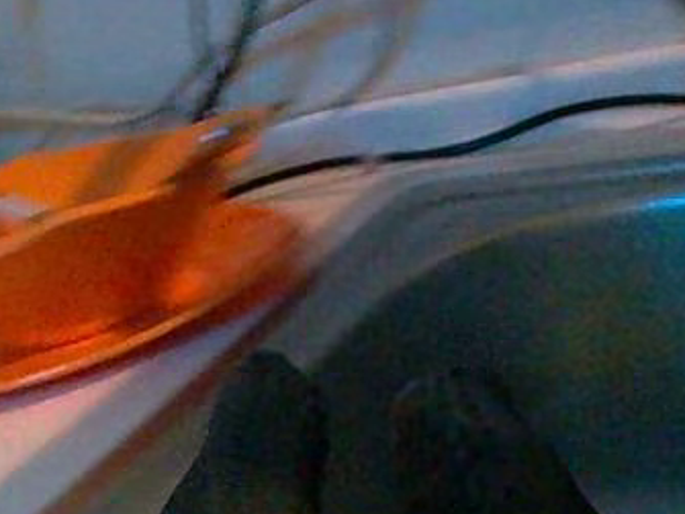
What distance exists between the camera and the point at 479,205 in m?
0.382

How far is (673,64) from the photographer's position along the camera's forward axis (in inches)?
16.25

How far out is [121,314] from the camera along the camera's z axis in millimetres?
331

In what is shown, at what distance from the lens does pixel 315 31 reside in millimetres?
484

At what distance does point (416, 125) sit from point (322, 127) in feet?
0.198

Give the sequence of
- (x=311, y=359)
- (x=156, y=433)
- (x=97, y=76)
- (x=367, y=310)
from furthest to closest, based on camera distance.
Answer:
1. (x=97, y=76)
2. (x=367, y=310)
3. (x=311, y=359)
4. (x=156, y=433)

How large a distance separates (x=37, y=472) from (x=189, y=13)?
0.343 meters

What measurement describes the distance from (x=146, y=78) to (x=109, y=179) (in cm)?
13.5

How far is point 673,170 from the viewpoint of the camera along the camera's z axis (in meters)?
0.354

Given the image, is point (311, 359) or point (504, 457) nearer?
point (504, 457)

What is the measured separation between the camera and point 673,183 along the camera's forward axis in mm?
347

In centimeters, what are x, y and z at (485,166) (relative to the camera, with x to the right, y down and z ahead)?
(7.3, -4.6, 43.0)

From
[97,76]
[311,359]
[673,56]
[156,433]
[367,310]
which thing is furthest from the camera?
[97,76]

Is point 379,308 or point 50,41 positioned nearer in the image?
point 379,308

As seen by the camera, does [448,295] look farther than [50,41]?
No

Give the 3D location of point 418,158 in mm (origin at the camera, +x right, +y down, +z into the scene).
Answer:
(42, -55, 471)

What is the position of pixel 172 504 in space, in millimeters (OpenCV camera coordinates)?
(-16, 23, 72)

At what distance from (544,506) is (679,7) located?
39.2 cm

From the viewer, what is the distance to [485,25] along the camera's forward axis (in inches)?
17.70

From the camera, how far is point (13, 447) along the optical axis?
0.861 feet

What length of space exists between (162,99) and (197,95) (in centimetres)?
2.9

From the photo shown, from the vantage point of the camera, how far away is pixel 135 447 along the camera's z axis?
0.797ft

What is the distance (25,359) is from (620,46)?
0.324 meters
